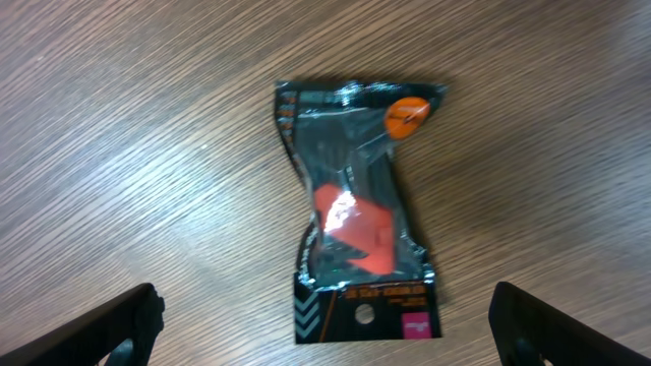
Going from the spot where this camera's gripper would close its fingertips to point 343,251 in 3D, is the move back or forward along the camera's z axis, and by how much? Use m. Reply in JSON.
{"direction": "forward", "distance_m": 0.077}

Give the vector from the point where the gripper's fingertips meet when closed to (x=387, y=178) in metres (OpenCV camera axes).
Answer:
(0.031, -0.036, 0.067)

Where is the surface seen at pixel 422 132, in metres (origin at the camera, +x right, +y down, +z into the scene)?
(0.051, -0.027, 0.173)

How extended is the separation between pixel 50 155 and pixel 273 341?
0.170m

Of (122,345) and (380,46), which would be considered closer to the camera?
(122,345)

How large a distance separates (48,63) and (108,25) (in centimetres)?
4.0

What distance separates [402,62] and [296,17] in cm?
5.8

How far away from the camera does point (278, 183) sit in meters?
0.183

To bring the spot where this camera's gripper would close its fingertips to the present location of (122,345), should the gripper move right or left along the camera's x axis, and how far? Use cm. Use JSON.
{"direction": "left", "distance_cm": 5.0}

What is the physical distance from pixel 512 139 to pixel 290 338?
171 millimetres

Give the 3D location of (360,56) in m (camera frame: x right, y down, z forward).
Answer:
(0.017, -0.064, 0.167)

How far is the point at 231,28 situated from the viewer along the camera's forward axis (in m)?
0.167

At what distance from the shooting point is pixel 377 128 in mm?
150

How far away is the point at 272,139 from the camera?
0.178 metres

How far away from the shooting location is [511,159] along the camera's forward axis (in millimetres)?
174

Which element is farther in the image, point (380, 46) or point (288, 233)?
point (288, 233)

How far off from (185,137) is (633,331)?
280 millimetres

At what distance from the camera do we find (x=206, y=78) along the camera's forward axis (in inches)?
6.80

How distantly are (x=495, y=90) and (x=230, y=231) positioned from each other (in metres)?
0.162

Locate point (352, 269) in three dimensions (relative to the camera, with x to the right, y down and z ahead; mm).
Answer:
(14, 47, 179)

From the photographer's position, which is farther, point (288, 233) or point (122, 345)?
point (288, 233)

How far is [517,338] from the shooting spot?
82 millimetres

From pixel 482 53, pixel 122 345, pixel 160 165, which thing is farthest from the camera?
pixel 160 165

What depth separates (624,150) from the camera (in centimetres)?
17.0

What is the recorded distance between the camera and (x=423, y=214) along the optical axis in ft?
0.599

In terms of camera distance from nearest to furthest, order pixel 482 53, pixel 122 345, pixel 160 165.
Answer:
pixel 122 345 → pixel 482 53 → pixel 160 165

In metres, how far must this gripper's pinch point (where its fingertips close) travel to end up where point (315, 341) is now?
0.104
